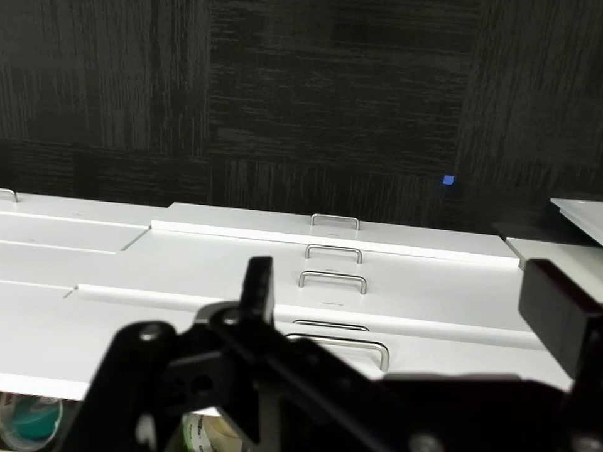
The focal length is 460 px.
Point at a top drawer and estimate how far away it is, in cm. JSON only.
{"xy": [325, 230], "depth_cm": 100.9}
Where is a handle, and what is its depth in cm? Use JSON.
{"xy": [375, 347], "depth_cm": 44.9}
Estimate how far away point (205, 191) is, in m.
1.21
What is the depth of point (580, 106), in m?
1.09
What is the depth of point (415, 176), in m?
1.16
